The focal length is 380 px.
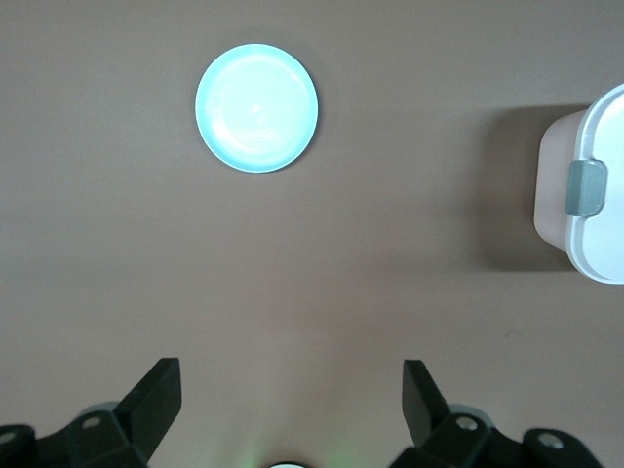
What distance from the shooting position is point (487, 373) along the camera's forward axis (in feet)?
2.140

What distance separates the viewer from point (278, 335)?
0.652 metres

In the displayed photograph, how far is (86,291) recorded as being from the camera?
65.0 centimetres

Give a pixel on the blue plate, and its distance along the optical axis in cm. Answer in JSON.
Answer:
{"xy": [256, 108], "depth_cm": 57.7}

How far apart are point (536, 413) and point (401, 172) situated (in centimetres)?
49.4

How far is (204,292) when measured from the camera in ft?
2.105

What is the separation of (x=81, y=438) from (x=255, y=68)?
0.559 meters

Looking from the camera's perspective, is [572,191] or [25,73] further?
[25,73]

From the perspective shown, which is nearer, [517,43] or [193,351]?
[517,43]

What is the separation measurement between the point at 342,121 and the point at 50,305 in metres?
0.594

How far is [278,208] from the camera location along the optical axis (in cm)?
61.0

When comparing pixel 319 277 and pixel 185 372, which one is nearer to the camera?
pixel 319 277

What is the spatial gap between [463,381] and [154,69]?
0.723m

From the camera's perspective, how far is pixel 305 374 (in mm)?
664

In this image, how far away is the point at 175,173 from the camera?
605 mm

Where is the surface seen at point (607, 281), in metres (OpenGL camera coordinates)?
(0.358, -0.053, -0.458)

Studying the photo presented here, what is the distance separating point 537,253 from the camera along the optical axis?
609mm

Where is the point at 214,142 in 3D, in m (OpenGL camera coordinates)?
(-0.156, 0.147, -0.582)
